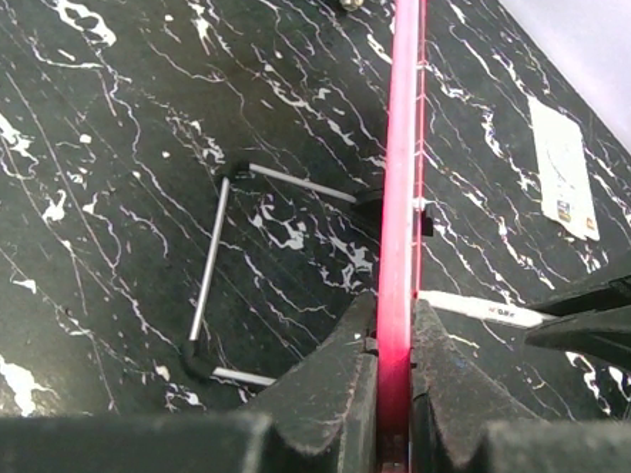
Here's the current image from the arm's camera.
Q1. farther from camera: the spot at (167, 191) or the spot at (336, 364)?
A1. the spot at (167, 191)

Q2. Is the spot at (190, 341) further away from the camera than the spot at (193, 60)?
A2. no

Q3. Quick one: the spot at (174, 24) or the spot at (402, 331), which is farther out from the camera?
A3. the spot at (174, 24)

